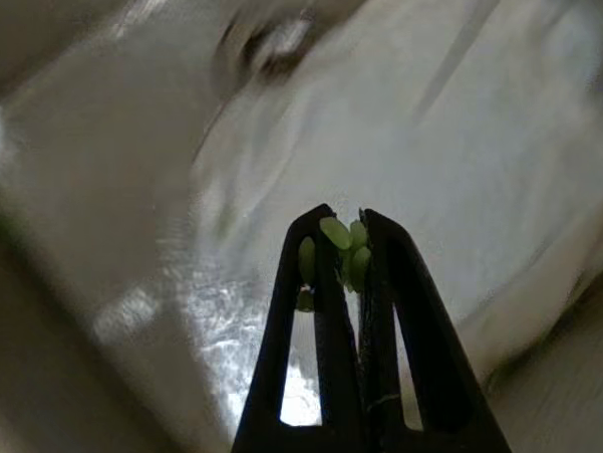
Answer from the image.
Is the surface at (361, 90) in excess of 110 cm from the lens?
no

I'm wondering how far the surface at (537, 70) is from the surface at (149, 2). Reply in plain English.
Taking depth into account, the surface at (149, 2) and the surface at (537, 70) are 29.6 cm apart.

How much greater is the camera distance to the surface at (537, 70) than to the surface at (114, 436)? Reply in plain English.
In this image, the surface at (537, 70) is behind the surface at (114, 436) by roughly 15.8 cm.

